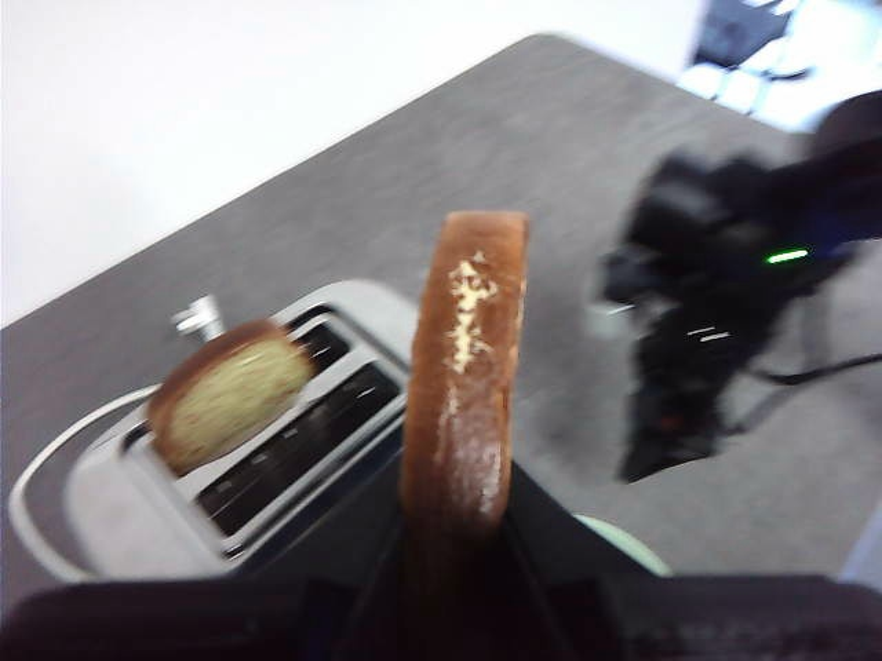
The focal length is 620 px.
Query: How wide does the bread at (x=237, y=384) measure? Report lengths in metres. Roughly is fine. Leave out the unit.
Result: 0.06
